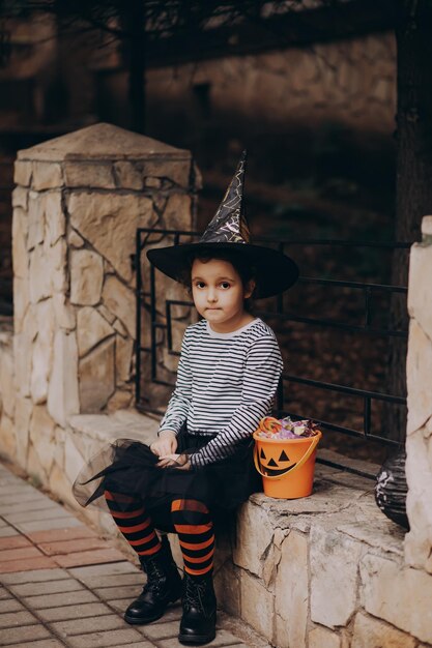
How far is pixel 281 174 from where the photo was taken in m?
12.0

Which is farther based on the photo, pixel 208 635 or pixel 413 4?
pixel 413 4

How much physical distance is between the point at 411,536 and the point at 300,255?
279 inches

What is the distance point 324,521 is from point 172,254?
1.17 m

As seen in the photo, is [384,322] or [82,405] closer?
[82,405]

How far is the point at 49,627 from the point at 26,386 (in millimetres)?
2071

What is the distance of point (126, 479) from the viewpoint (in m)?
3.97

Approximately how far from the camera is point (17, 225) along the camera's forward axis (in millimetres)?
5926

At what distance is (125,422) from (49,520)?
58cm

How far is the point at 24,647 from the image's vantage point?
3783 mm

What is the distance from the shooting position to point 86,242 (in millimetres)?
5273

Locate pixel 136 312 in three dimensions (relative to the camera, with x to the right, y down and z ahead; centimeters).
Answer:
(-38, -6, 543)

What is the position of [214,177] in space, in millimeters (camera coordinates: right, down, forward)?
(-11, -1607, 12352)

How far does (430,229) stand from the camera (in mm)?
3119

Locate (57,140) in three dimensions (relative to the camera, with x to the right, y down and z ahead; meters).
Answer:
(-0.78, -0.90, 5.52)

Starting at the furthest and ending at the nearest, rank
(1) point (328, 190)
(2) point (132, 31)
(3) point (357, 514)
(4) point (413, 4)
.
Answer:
(1) point (328, 190) → (2) point (132, 31) → (4) point (413, 4) → (3) point (357, 514)

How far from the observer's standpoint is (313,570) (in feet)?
11.8

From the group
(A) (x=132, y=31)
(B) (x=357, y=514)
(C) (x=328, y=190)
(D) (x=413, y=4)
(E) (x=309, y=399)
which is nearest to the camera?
(B) (x=357, y=514)

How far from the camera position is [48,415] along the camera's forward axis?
5637 millimetres

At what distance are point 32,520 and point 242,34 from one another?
7663 mm

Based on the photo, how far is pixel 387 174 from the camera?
35.3 ft

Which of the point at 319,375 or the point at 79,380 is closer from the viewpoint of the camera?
the point at 79,380

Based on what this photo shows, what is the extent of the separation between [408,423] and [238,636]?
1.17 metres
